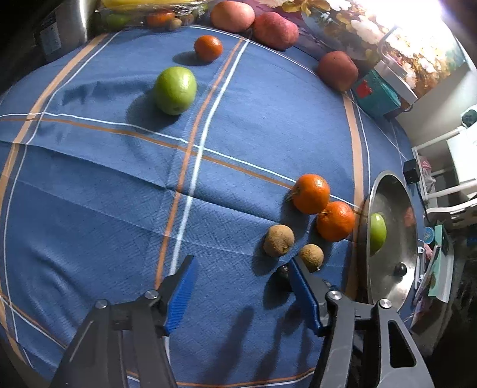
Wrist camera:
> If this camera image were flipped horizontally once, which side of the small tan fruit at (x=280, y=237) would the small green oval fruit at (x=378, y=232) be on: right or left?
Left
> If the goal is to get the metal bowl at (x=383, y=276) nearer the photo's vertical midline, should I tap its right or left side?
Right
